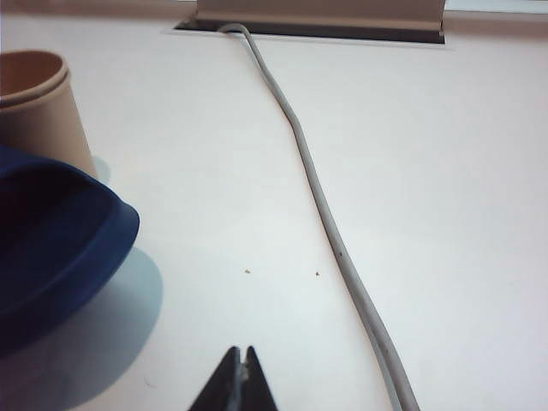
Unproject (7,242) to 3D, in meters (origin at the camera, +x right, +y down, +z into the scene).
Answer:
(-0.124, 0.018, 0.179)

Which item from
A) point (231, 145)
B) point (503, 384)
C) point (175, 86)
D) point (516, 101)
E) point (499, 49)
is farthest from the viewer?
point (499, 49)

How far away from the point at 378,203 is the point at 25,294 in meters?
0.214

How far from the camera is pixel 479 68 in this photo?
434 millimetres

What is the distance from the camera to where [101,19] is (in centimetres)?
62.1

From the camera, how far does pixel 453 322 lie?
20.6 cm

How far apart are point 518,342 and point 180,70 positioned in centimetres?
42.3

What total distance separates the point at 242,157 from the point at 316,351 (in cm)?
17.8

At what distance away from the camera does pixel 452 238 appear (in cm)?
25.0

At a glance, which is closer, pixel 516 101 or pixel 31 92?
pixel 31 92

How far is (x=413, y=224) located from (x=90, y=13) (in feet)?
2.129

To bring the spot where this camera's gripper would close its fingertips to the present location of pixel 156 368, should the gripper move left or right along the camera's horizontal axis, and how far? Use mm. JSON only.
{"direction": "left", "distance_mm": 52}

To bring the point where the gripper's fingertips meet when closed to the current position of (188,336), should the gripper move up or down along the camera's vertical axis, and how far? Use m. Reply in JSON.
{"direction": "down", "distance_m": 0.032}

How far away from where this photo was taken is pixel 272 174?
0.307 m

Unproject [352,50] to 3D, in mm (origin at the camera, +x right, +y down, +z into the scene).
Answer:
(92, -192, 488)

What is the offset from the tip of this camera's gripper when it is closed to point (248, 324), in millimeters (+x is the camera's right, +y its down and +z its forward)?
(-7, 27, 114)

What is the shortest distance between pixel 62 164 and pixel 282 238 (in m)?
0.132

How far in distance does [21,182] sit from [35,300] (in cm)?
7.8

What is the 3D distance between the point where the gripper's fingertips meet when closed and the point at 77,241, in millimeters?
100

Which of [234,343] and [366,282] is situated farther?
[366,282]

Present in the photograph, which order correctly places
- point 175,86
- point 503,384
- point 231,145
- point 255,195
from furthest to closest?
point 175,86
point 231,145
point 255,195
point 503,384

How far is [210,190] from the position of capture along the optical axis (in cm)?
29.4

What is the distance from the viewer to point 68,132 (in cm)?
24.2

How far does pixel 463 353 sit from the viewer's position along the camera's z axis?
193 mm

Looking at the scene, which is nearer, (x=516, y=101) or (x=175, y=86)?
(x=516, y=101)

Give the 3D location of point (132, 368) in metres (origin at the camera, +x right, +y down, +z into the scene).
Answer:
(-0.072, 0.081, 0.193)

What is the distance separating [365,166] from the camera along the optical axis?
31.0 centimetres
